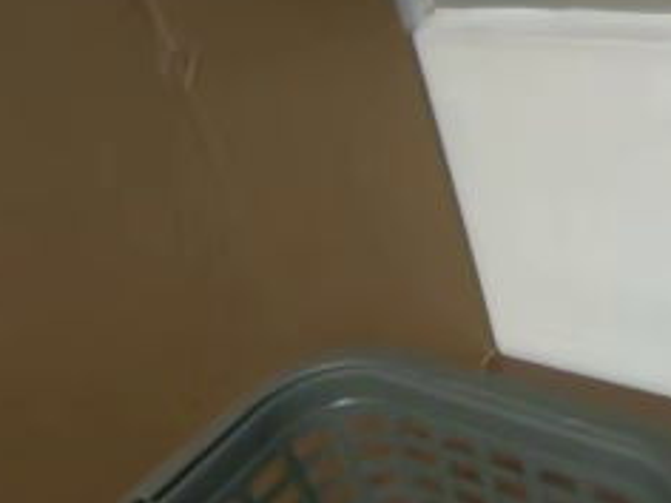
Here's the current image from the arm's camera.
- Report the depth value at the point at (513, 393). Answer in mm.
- 499 mm
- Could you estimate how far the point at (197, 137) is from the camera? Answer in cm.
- 67.5 cm
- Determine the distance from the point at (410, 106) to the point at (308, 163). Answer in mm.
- 128 mm
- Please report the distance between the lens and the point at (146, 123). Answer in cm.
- 64.6 cm
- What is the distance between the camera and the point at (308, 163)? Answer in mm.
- 750 mm
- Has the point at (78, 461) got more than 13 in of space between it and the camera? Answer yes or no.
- yes
